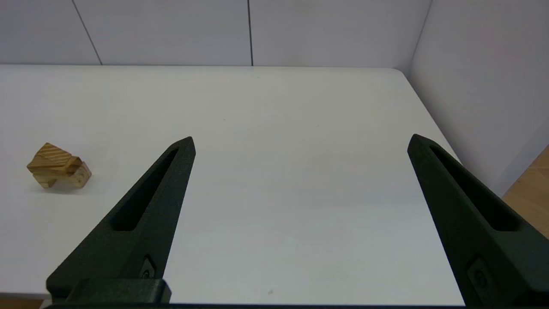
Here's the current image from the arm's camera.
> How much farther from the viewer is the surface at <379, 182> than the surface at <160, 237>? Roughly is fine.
Close to 0.35m.
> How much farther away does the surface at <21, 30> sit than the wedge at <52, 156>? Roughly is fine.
About 0.30m further away.
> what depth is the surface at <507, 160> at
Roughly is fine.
The camera is 0.44m from the surface at <507, 160>.
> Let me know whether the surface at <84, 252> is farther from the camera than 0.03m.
yes
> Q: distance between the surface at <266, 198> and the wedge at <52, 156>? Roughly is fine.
It comes to 0.33m.
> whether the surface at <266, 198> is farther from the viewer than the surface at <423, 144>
yes
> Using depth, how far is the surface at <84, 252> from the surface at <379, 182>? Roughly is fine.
Somewhere around 0.43m.
